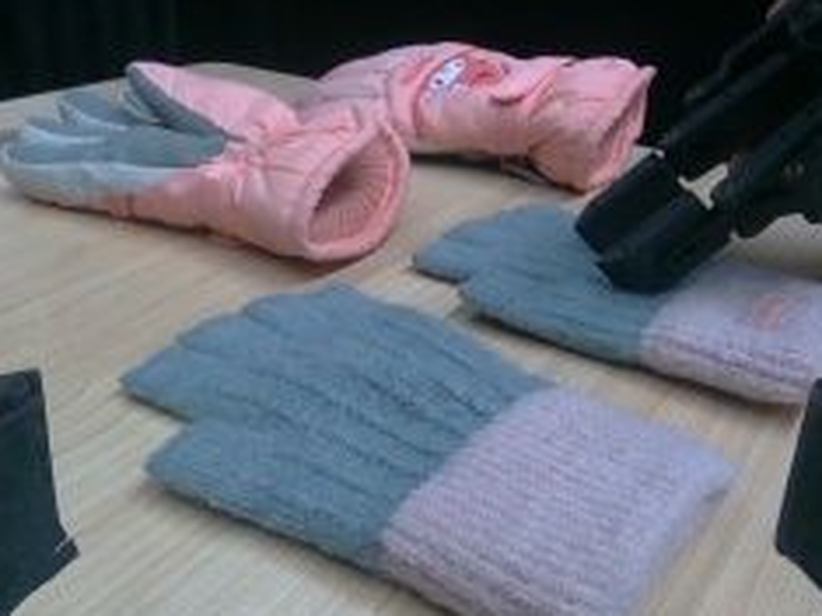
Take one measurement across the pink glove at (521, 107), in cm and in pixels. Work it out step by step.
True size: about 18.7 cm
Edges: (330, 70), (639, 131)
Size in the image = sqrt((639 - 330)^2 + (131 - 70)^2) = 315 px
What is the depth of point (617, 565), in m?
0.151
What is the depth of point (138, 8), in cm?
149.8
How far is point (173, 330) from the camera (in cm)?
26.4
